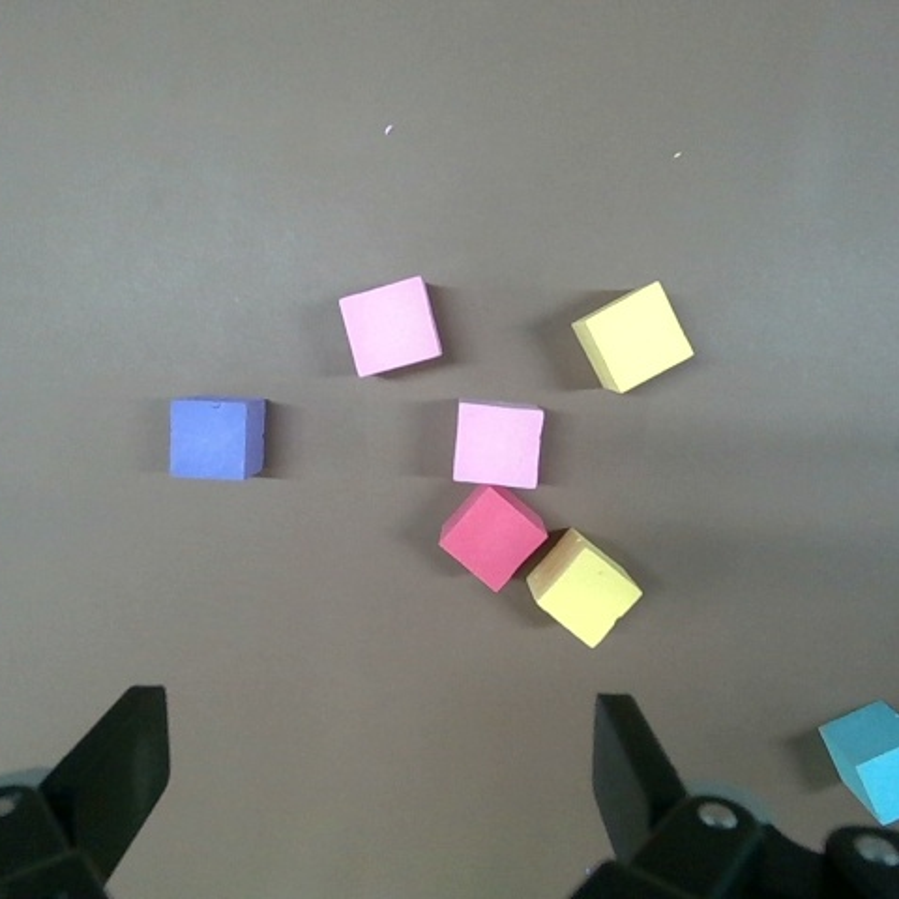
The pink block at x=390, y=319 lies ahead of the gripper tips, along the gripper axis, by 38.1 centimeters.
The lateral move that lines the hand up with the yellow block at x=632, y=338 is 15.8 centimeters right.
Along the tool axis, the yellow block at x=632, y=338 sits beyond the tool tip by 37.3 centimeters.
On the wrist cam picture, the yellow block at x=632, y=338 is away from where the fingers aim, vertically, by 11.6 centimeters up.
